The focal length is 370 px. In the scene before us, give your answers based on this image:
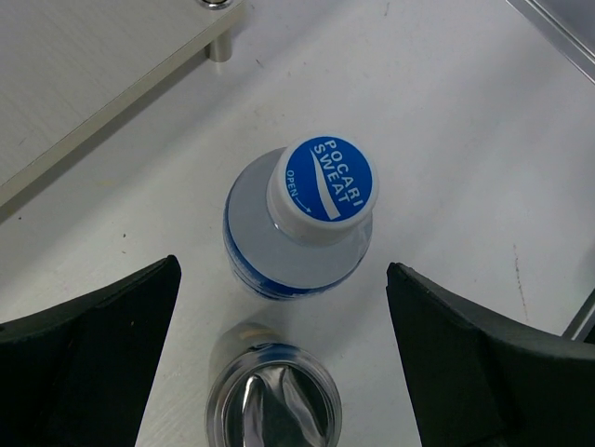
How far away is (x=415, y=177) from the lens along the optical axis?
1.100 ft

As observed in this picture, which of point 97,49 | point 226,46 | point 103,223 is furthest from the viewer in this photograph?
point 226,46

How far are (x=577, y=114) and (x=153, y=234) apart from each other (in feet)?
1.44

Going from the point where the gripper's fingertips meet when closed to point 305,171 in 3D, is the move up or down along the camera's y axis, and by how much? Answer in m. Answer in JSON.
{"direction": "up", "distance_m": 0.032}

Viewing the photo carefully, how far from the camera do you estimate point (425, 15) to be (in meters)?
0.38

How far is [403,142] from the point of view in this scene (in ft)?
1.12

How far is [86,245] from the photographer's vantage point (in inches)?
10.99

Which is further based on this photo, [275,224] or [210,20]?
[210,20]

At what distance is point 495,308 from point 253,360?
0.864 ft

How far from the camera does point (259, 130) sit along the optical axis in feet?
1.05

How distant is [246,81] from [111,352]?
285 mm

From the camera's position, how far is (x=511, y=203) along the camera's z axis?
0.35 m

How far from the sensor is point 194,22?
26.0 cm

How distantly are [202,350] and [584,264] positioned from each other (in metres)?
0.36

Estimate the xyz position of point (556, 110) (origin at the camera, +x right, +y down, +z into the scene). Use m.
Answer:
(0.273, -0.121, 0.378)

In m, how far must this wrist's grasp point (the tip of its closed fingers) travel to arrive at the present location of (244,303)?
0.15

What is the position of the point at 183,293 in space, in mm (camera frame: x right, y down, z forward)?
(-88, 53, 283)

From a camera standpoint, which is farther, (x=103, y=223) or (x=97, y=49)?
(x=103, y=223)

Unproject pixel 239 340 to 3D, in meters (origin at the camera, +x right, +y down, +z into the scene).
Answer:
(-0.044, 0.089, 0.282)

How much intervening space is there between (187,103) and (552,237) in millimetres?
362

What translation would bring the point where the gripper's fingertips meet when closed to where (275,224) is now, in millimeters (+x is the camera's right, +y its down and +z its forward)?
(-1, -18, -30)

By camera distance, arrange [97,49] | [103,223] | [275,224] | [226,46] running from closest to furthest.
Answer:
[275,224], [97,49], [103,223], [226,46]

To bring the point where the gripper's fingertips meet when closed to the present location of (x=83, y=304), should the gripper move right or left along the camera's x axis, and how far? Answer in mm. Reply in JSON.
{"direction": "left", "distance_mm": 50}

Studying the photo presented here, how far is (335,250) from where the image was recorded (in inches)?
5.21

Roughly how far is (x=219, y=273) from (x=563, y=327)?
12.27 inches

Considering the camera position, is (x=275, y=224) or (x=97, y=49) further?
(x=97, y=49)

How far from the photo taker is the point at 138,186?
294mm
